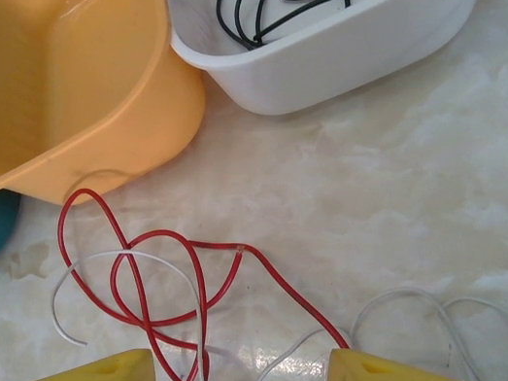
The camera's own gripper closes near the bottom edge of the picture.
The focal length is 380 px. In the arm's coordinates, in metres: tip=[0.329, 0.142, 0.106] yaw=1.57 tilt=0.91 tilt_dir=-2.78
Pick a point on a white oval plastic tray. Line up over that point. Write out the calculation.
White oval plastic tray: pixel (318, 85)
Going straight down, the gripper lands at: (327, 372)
Error right in the picture ≈ 0.014 m, ignoring height (the point only appears left of the landing spot because of the viewpoint)
Error up in the picture ≈ 0.137 m
Picture right, in the arm's axes = (cos(yaw), sin(yaw)) = (cos(1.57), sin(1.57)) = (0.001, 1.000)
Picture up, in the arm's axes = (-sin(yaw), cos(yaw)) = (-1.000, 0.001)
Move = error right · picture right + error up · picture up = 0.014 · (0.001, 1.000) + 0.137 · (-1.000, 0.001) = (-0.137, 0.014) m
New position = tip + move = (0.329, 0.142) + (-0.137, 0.014) = (0.192, 0.156) m
Length of the move = √((-0.137)² + 0.014²) = 0.138 m
Lined up to begin with (within 0.02 m)? 0.138 ≥ 0.02, so no
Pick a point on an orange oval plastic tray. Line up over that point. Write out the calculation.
Orange oval plastic tray: pixel (122, 133)
Going straight down, the gripper lands at: (327, 372)
Error right in the picture ≈ -0.082 m
Error up in the picture ≈ 0.115 m
Picture right, in the arm's axes = (cos(yaw), sin(yaw)) = (cos(1.57), sin(1.57)) = (0.001, 1.000)
Picture up, in the arm's axes = (-sin(yaw), cos(yaw)) = (-1.000, 0.001)
Move = error right · picture right + error up · picture up = -0.082 · (0.001, 1.000) + 0.115 · (-1.000, 0.001) = (-0.115, -0.082) m
New position = tip + move = (0.329, 0.142) + (-0.115, -0.082) = (0.214, 0.060) m
Length of the move = √((-0.115)² + (-0.082)²) = 0.141 m
Lined up to begin with (within 0.02 m)? 0.141 ≥ 0.02, so no
